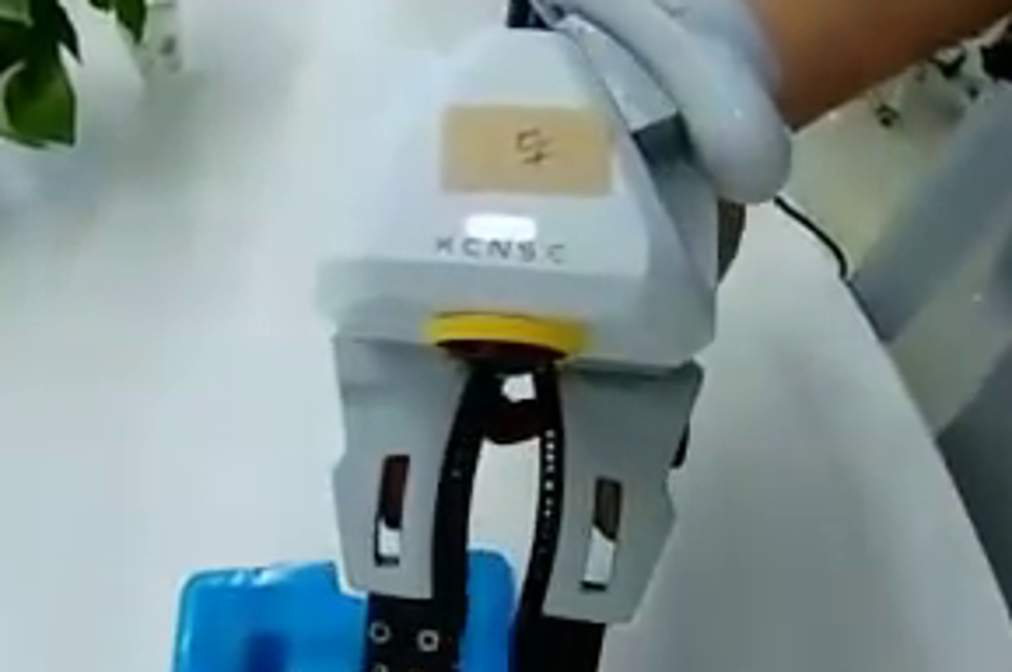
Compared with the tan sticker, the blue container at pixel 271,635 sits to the left in the photo.
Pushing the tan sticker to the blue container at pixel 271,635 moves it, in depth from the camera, farther
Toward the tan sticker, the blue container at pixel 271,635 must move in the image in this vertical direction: up.
